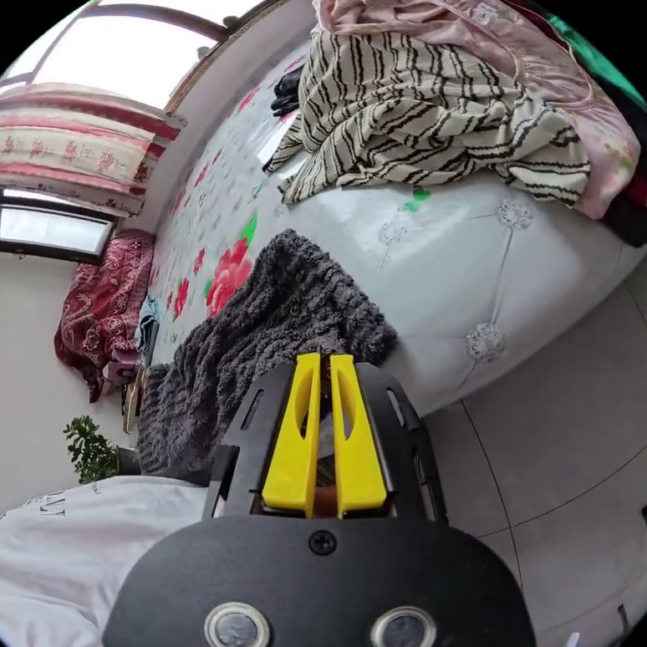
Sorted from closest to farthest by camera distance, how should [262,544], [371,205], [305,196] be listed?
[262,544] < [371,205] < [305,196]

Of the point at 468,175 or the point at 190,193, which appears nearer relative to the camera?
the point at 468,175

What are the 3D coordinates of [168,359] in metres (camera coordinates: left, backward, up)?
(0.598, -0.780, -0.117)

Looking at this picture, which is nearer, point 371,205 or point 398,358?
point 398,358

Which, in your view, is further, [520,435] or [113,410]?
[113,410]

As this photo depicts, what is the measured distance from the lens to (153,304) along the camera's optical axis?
1.11 m

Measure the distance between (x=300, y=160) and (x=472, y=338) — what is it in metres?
0.45

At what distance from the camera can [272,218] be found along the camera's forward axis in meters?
0.43

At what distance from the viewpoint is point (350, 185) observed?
1.017 ft

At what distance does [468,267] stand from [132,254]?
2297mm

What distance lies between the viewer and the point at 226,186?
713mm

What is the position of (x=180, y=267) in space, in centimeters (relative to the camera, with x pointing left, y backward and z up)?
(60.5, -89.1, 26.1)

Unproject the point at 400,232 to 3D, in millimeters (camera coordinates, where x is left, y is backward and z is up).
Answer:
(-85, -246, 102)

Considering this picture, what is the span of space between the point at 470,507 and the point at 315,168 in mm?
1234

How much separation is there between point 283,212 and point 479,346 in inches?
14.89

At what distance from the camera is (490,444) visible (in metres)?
0.71

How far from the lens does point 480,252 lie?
186 mm

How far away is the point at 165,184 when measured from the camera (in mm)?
1556

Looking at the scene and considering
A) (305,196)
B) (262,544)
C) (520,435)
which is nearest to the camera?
(262,544)

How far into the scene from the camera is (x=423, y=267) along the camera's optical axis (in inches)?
8.70

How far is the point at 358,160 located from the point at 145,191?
2142 mm

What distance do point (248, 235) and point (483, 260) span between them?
44.4 centimetres

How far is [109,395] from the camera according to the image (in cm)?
130.2
